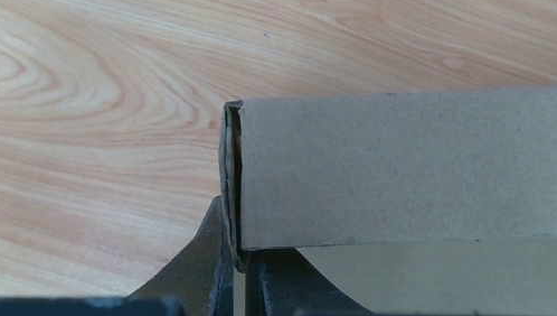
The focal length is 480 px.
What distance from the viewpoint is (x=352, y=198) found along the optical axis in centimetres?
9.2

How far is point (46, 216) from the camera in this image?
21.1 cm

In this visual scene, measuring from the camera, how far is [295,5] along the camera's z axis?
0.773 feet

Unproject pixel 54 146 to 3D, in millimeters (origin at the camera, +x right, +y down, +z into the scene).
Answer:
(-103, -5, 215)

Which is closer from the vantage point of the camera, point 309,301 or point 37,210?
point 309,301

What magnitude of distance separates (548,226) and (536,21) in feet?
0.62

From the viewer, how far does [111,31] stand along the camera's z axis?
22.4cm

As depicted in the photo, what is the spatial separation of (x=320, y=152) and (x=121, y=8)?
0.17 metres

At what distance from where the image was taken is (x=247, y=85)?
228 mm

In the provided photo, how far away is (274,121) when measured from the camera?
0.309ft

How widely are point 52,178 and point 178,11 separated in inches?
3.86

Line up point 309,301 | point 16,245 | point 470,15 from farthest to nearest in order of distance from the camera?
1. point 470,15
2. point 16,245
3. point 309,301

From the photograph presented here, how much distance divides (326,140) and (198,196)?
13.6 cm

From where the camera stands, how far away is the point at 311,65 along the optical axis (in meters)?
0.23

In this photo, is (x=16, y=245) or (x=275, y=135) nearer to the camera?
(x=275, y=135)

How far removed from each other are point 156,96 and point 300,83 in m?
0.07

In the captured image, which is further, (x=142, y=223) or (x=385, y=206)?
(x=142, y=223)

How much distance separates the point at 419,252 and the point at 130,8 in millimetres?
177

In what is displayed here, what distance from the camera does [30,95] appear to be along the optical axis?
0.710 ft

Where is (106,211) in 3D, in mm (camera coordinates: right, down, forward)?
(-78, 24, 214)

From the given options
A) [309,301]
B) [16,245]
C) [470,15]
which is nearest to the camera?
[309,301]

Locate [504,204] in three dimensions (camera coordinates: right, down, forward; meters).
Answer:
(0.042, 0.009, 0.094)

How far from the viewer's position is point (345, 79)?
233 mm
